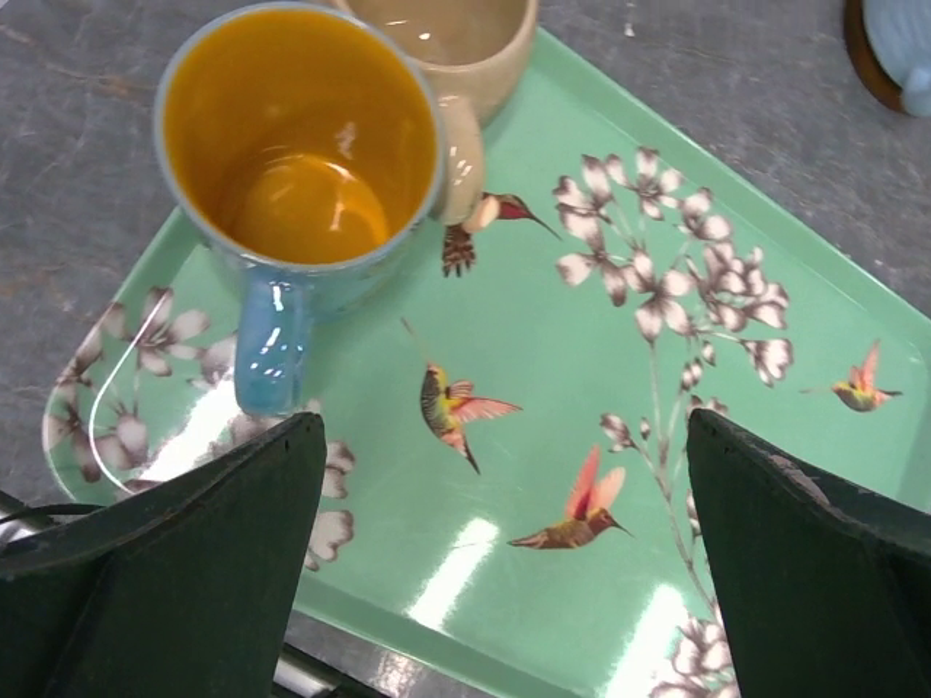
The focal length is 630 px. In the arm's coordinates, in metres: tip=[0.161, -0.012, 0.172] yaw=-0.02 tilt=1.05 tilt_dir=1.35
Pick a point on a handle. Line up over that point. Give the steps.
Handle: at (925, 101)
Where the gripper would land: (396, 433)
Offset right in the picture ≈ 0.312 m
Offset up in the picture ≈ 0.200 m
Picture right, in the arm's axes = (cos(yaw), sin(yaw)) = (cos(-0.02), sin(-0.02)) = (1.000, -0.020)
Picture up, in the arm's axes = (-sin(yaw), cos(yaw)) = (0.020, 1.000)
Move = offset right · picture right + offset up · picture up = 0.312 · (1.000, -0.020) + 0.200 · (0.020, 1.000) = (0.316, 0.194) m
Target = tip + move = (0.161, -0.012) + (0.316, 0.194) = (0.477, 0.182) m
Distance to move = √(0.316² + 0.194²) = 0.371 m
Lined up before moving (within 0.02 m)? 0.371 ≥ 0.02, so no
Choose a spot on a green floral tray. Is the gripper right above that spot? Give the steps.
Green floral tray: at (691, 306)
Where the gripper would land: (396, 433)
Offset right in the picture ≈ 0.167 m
Offset up in the picture ≈ 0.072 m
Picture right, in the arm's axes = (cos(yaw), sin(yaw)) = (cos(-0.02), sin(-0.02)) = (1.000, -0.020)
Picture up, in the arm's axes = (-sin(yaw), cos(yaw)) = (0.020, 1.000)
Move = offset right · picture right + offset up · picture up = 0.167 · (1.000, -0.020) + 0.072 · (0.020, 1.000) = (0.168, 0.069) m
Target = tip + move = (0.161, -0.012) + (0.168, 0.069) = (0.329, 0.057) m
Distance to move = √(0.168² + 0.069²) = 0.182 m
Lined up (within 0.02 m)? 0.182 ≥ 0.02, so no
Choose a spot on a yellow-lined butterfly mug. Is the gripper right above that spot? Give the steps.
Yellow-lined butterfly mug: at (306, 131)
Where the gripper would land: (396, 433)
Offset right in the picture ≈ -0.047 m
Offset up in the picture ≈ 0.127 m
Picture right, in the arm's axes = (cos(yaw), sin(yaw)) = (cos(-0.02), sin(-0.02)) = (1.000, -0.020)
Picture up, in the arm's axes = (-sin(yaw), cos(yaw)) = (0.020, 1.000)
Move = offset right · picture right + offset up · picture up = -0.047 · (1.000, -0.020) + 0.127 · (0.020, 1.000) = (-0.044, 0.128) m
Target = tip + move = (0.161, -0.012) + (-0.044, 0.128) = (0.117, 0.116) m
Distance to move = √((-0.044)² + 0.128²) = 0.135 m
Lined up (within 0.02 m)? 0.135 ≥ 0.02, so no
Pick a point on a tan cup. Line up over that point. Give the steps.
Tan cup: at (467, 37)
Where the gripper would land: (396, 433)
Offset right in the picture ≈ 0.024 m
Offset up in the picture ≈ 0.187 m
Picture right, in the arm's axes = (cos(yaw), sin(yaw)) = (cos(-0.02), sin(-0.02)) = (1.000, -0.020)
Picture up, in the arm's axes = (-sin(yaw), cos(yaw)) = (0.020, 1.000)
Move = offset right · picture right + offset up · picture up = 0.024 · (1.000, -0.020) + 0.187 · (0.020, 1.000) = (0.028, 0.187) m
Target = tip + move = (0.161, -0.012) + (0.028, 0.187) = (0.189, 0.175) m
Distance to move = √(0.028² + 0.187²) = 0.189 m
Lined up before moving (within 0.02 m)? 0.189 ≥ 0.02, so no
